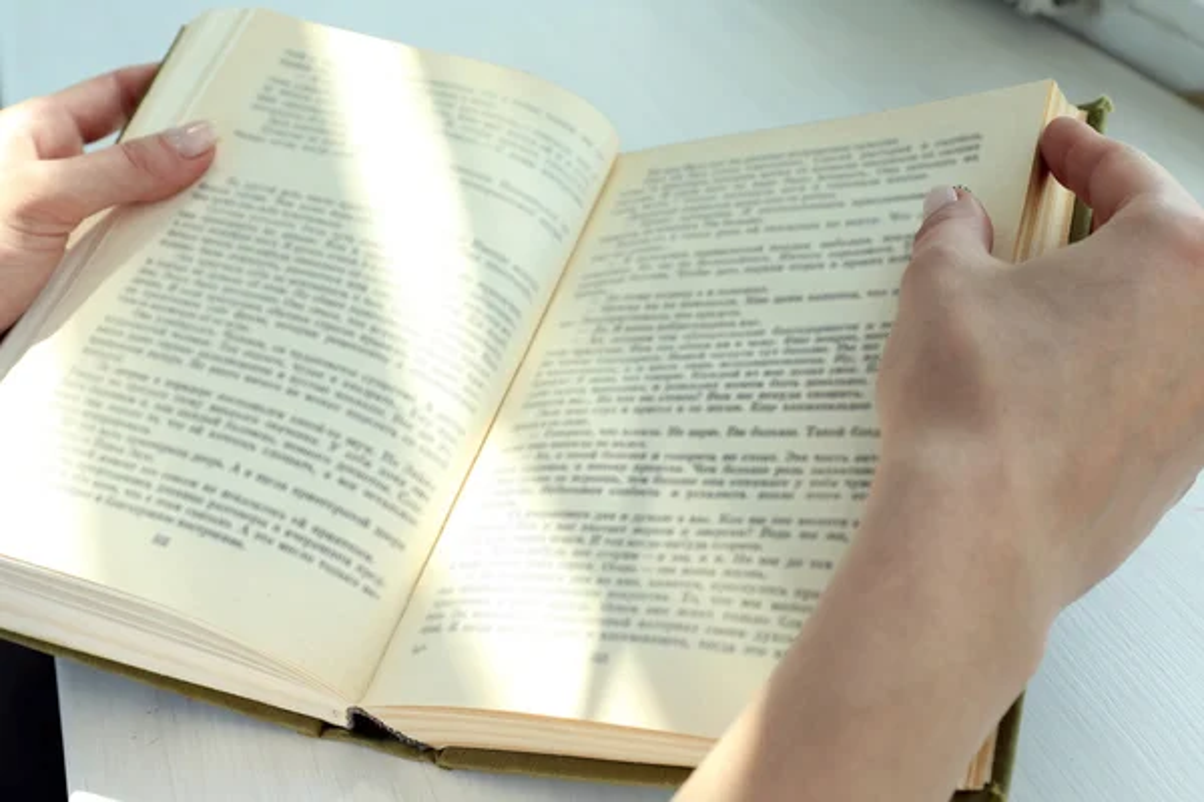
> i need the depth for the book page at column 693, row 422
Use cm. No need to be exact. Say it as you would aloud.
Forty centimetres
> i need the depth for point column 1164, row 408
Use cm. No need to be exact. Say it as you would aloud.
Thirty-six centimetres
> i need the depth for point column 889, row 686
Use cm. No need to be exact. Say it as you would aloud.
Thirty-three centimetres
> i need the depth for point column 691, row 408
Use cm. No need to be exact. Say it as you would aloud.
Forty-one centimetres
